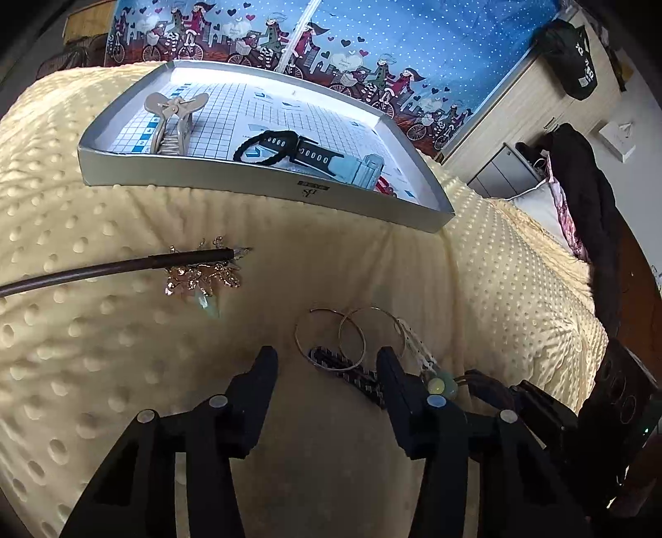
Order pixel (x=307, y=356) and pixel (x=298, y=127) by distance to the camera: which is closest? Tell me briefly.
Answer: Going with pixel (x=307, y=356).
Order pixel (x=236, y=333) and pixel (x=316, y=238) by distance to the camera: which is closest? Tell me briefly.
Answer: Going with pixel (x=236, y=333).
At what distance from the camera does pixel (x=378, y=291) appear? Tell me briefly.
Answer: That's 0.18 m.
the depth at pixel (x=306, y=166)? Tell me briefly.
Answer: It's 0.19 m away.
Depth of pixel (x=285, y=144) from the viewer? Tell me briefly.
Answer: It's about 0.18 m away.
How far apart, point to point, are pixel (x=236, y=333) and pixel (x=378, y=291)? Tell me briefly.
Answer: Approximately 0.10 m.
